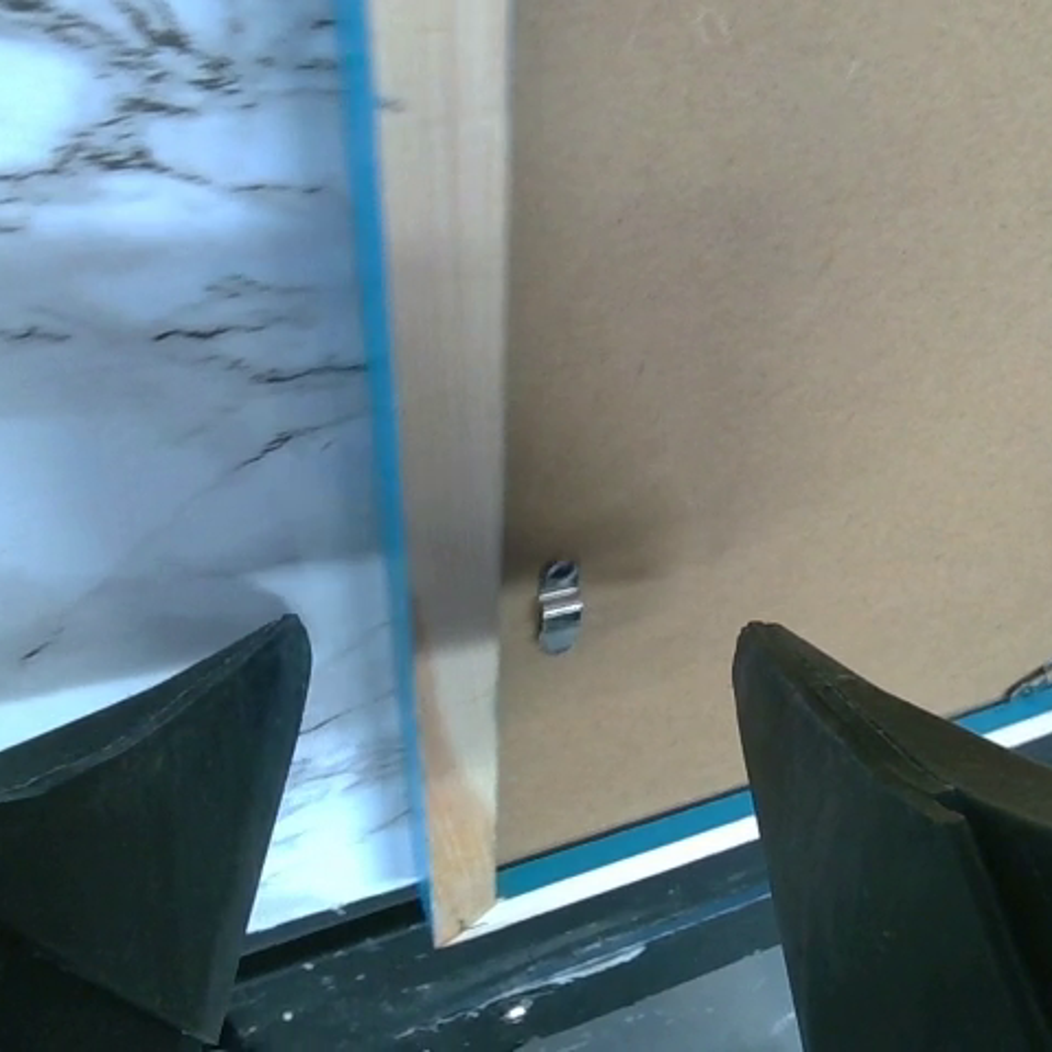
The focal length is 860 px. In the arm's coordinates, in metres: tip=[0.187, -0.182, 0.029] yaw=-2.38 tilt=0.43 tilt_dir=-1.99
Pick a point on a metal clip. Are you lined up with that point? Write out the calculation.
Metal clip: at (559, 586)
Spot straight below the gripper: (508, 610)
Gap right in the picture ≈ 0.014 m
Gap up in the picture ≈ -0.007 m (measured parallel to the ground, though from here the point appears above the landing spot)
Picture right, in the arm's axes = (cos(yaw), sin(yaw)) = (cos(-2.38), sin(-2.38)) = (-0.724, -0.690)
Picture up, in the arm's axes = (-sin(yaw), cos(yaw)) = (0.690, -0.724)
Move = gap right × picture right + gap up × picture up = 0.014 × (-0.724, -0.690) + (-0.007) × (0.690, -0.724) = (-0.015, -0.005) m
New position = tip + move = (0.187, -0.182) + (-0.015, -0.005) = (0.172, -0.187) m
Length of the move = √((-0.015)² + (-0.005)²) = 0.016 m
Lined up (within 0.02 m)? 0.016 < 0.02, so yes
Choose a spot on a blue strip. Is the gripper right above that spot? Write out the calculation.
Blue strip: at (360, 99)
Spot straight below the gripper: (508, 610)
Gap right in the picture ≈ -0.013 m
Gap up in the picture ≈ 0.085 m
Picture right, in the arm's axes = (cos(yaw), sin(yaw)) = (cos(-2.38), sin(-2.38)) = (-0.724, -0.690)
Picture up, in the arm's axes = (-sin(yaw), cos(yaw)) = (0.690, -0.724)
Move = gap right × picture right + gap up × picture up = -0.013 × (-0.724, -0.690) + 0.085 × (0.690, -0.724) = (0.068, -0.053) m
New position = tip + move = (0.187, -0.182) + (0.068, -0.053) = (0.255, -0.235) m
Length of the move = √(0.068² + (-0.053)²) = 0.086 m
Lined up (within 0.02 m)? 0.086 ≥ 0.02, so no
